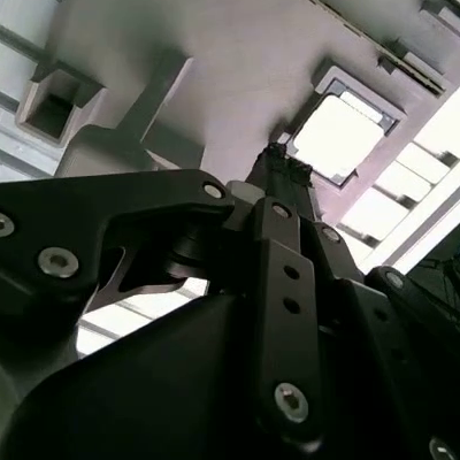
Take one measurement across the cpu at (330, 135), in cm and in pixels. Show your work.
True span ≈ 4.3 cm
Edges: (309, 118), (363, 160)
Span in pixels = sqrt((363 - 309)^2 + (160 - 118)^2) = 68 px
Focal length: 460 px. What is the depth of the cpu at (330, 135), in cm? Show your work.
Depth = focal length * true span / span in pixels = 460 * 4.3 / 68 = 29.1 cm
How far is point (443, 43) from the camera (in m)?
0.256
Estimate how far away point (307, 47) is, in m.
0.260
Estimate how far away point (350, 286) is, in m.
0.100
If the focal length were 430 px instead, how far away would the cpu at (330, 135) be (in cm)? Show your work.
Depth = focal length * true span / span in pixels = 430 * 4.3 / 68 = 27.2 cm
